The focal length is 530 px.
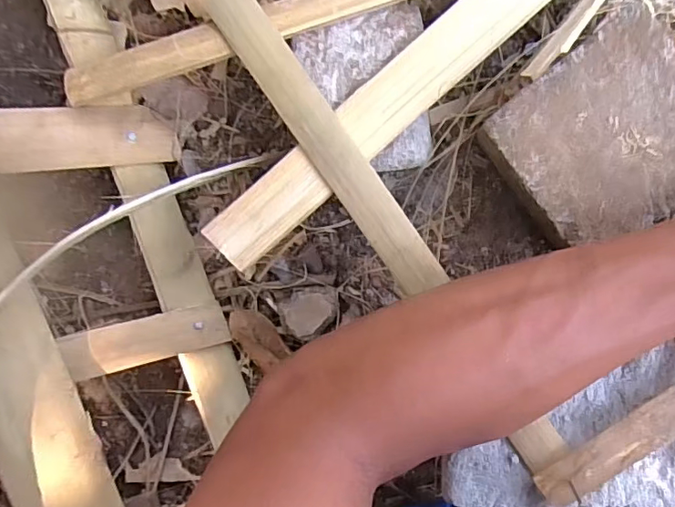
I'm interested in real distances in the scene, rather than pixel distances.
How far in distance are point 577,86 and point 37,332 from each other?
29.8 centimetres

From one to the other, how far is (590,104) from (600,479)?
0.193 metres

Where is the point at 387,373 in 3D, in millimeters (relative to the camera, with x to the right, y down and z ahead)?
(22, 50, 214)

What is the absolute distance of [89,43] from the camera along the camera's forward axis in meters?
0.343

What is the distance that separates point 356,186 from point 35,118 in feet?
0.564

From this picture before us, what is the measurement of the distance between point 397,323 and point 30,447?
0.650 ft

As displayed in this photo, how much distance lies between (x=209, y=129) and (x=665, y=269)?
0.277 meters

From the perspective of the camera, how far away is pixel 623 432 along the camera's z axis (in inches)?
9.64

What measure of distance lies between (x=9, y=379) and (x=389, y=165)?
0.220m

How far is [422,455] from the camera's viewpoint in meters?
0.225

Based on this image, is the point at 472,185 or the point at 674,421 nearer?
the point at 674,421

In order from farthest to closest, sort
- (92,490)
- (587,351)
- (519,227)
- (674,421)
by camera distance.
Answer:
1. (519,227)
2. (92,490)
3. (674,421)
4. (587,351)

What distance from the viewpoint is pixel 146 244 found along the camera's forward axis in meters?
0.339

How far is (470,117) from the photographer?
1.031 ft

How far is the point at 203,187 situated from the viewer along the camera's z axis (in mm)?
359

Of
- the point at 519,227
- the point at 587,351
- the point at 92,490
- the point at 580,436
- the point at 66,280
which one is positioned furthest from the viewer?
the point at 66,280

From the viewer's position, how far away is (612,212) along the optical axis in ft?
0.848

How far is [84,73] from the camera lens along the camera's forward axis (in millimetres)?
324

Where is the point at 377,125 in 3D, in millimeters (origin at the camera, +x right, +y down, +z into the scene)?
(24, -68, 294)

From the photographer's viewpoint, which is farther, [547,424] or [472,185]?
[472,185]

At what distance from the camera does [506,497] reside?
0.274m

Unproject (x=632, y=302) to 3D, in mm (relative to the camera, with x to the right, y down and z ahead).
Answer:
(126, 20, 206)

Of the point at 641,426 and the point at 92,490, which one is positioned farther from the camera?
the point at 92,490
